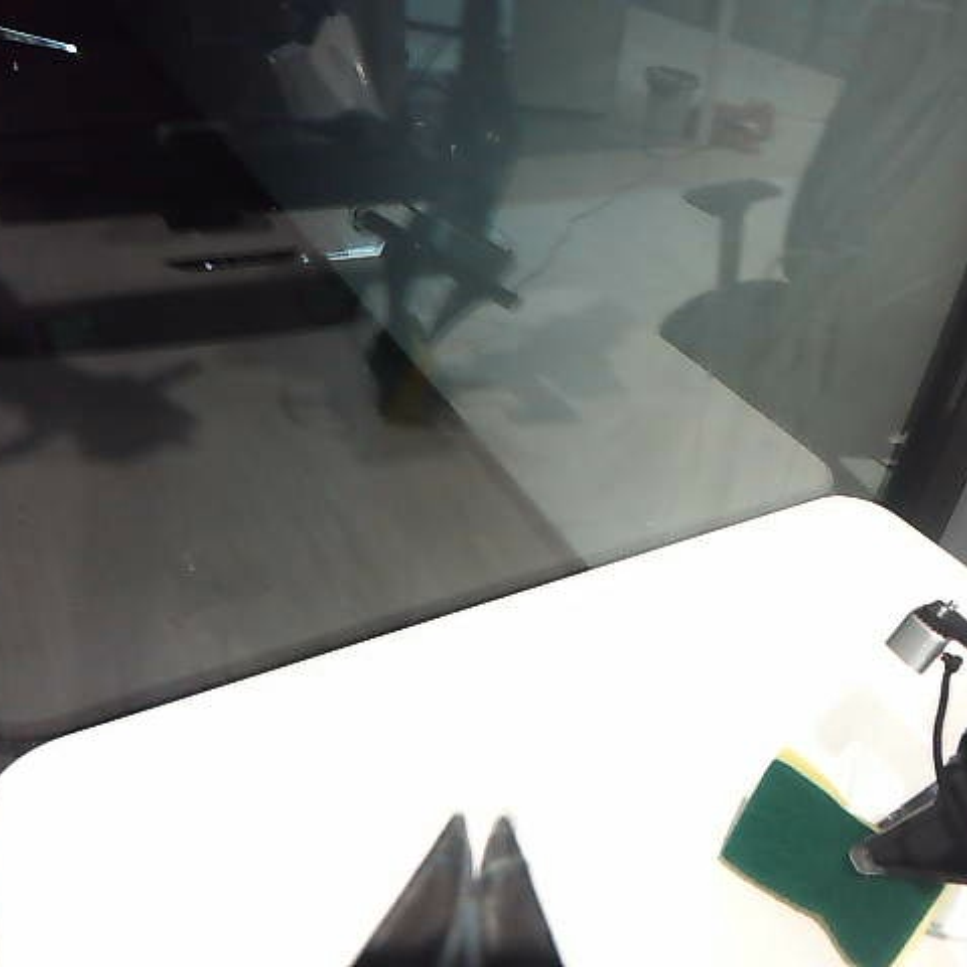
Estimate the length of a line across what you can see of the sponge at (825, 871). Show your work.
True size ≈ 6.2 cm
Edges: (795, 910), (865, 823)
Size in pixels = √((865 − 795)² + (910 − 823)²) = 112 px
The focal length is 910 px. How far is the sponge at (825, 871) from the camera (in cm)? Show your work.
Depth = focal length × true size / size in pixels = 910 × 6.2 / 112 = 50.4 cm
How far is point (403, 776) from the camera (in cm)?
54.9
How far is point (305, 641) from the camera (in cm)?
62.5
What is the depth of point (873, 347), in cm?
80.6
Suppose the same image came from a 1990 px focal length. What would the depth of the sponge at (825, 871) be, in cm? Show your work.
Depth = focal length × true size / size in pixels = 1990 × 6.2 / 112 = 110.2 cm
